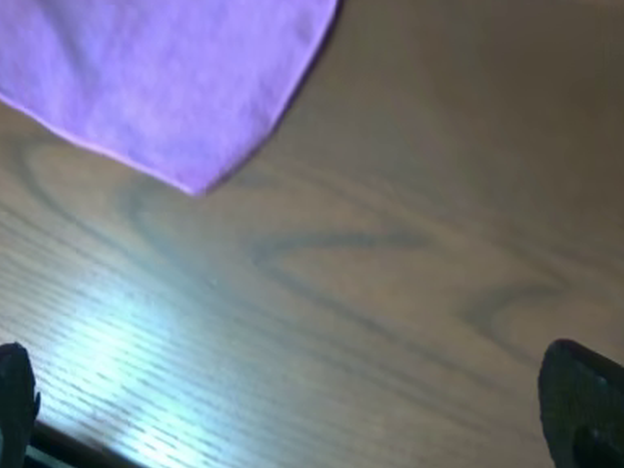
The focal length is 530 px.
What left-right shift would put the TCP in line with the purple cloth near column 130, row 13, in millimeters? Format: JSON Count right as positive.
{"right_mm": -109}
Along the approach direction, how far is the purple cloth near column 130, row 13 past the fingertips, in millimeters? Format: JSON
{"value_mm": 322}
